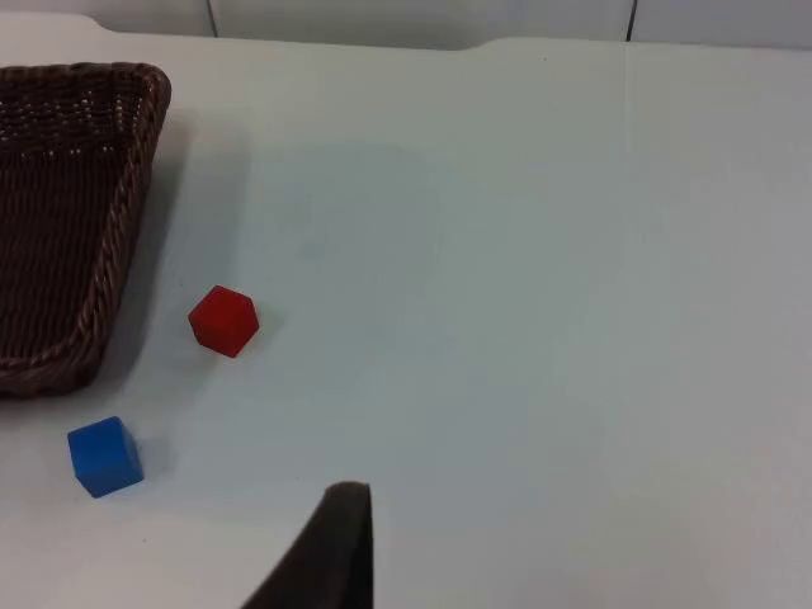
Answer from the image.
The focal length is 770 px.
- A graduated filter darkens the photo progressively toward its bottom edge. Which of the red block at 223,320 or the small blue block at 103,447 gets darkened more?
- The small blue block
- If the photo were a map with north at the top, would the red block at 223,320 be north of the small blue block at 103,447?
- Yes
